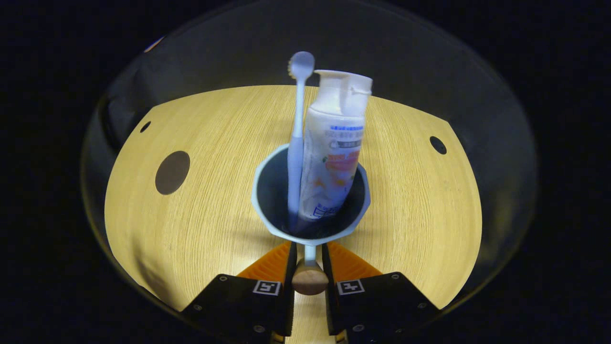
From the camera, how far is the surface at 179,190 (cm)? -> About 19.0 centimeters
the surface at 364,269 vs the surface at 395,182, which is further away -> The surface at 395,182
How far apart, point to point, are the surface at 179,190 and the surface at 221,110 (cm)? -> About 21.4 centimeters
I'd like to know which is nearer the camera: the surface at 367,260 or the surface at 221,110. -> The surface at 367,260
Work out how far the surface at 395,182 is from the surface at 367,260. Use cm. -> About 14.1 centimeters
Find the distance between the surface at 289,121 and the camera. Use cm. -> About 26.1 centimeters
